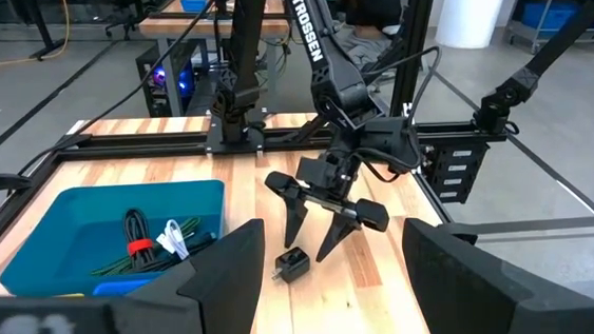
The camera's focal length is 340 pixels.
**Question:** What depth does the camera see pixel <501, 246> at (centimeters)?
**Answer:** 174.3

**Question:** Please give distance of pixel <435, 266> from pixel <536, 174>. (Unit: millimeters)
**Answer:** 2735

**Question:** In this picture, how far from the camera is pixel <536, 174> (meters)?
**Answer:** 2.291

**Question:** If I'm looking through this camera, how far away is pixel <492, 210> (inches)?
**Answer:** 77.8

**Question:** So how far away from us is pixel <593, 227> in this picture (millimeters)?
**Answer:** 1867

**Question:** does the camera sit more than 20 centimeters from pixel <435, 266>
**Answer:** no

